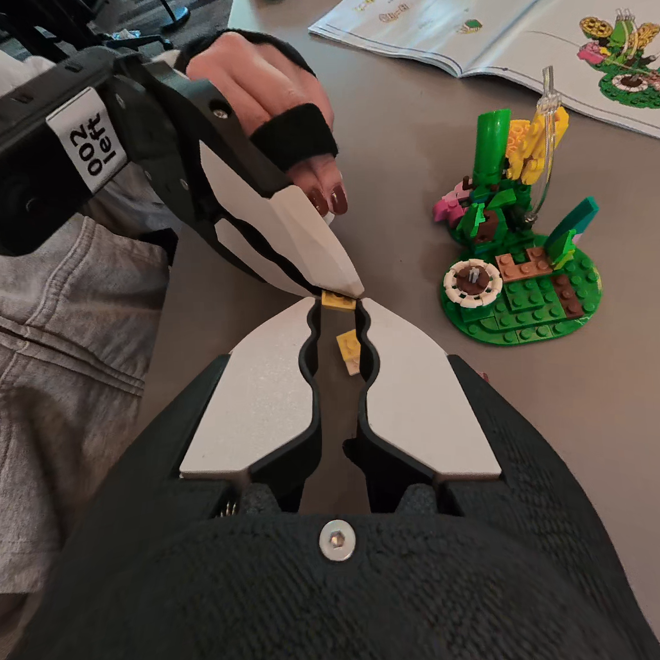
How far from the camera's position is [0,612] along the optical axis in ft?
0.699

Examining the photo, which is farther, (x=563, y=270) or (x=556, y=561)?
(x=563, y=270)

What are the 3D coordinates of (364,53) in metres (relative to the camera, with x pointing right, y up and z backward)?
(0.034, 0.262, -0.291)

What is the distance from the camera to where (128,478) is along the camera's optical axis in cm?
6.5

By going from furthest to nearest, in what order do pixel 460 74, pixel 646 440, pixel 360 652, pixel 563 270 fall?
pixel 460 74
pixel 563 270
pixel 646 440
pixel 360 652

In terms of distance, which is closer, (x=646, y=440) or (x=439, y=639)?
(x=439, y=639)

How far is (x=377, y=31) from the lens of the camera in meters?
0.294

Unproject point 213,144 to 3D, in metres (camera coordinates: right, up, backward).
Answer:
(-0.046, 0.074, -0.126)

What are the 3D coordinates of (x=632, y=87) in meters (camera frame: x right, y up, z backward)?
(0.194, 0.156, -0.191)

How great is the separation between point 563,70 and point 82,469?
43.9cm

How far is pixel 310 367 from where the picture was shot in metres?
0.105

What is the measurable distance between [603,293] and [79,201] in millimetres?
270

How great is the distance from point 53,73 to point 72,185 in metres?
0.047

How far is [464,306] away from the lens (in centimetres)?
16.0

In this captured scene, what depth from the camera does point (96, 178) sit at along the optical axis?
162 millimetres

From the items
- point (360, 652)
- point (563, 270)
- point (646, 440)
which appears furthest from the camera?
point (563, 270)

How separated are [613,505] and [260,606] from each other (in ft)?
0.522

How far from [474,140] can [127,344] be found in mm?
304

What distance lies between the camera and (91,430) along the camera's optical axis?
0.794 ft

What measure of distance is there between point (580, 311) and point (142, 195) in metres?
0.354

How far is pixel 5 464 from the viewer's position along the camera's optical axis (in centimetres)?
18.3

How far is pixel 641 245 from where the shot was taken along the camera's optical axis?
0.526ft

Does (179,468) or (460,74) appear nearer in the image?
(179,468)
